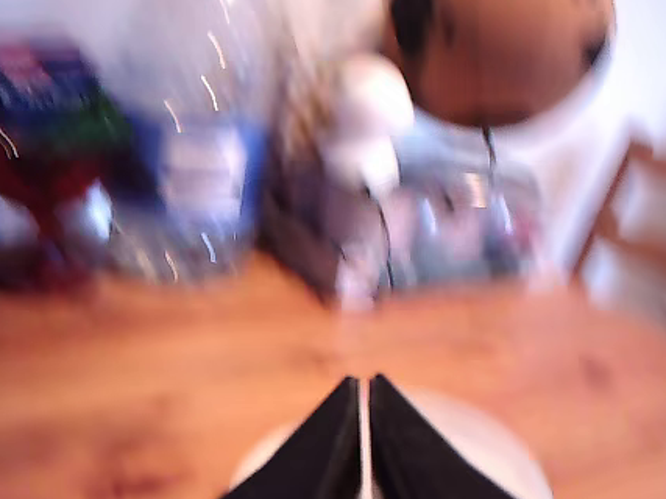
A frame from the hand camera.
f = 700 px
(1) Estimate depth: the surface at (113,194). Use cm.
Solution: 70.0 cm
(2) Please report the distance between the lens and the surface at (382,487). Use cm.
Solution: 10.8 cm
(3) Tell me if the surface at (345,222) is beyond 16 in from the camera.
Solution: yes
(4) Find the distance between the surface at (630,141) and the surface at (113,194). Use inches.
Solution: 31.2 in
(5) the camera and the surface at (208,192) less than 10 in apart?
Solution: no
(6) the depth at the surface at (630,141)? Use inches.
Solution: 43.0 in
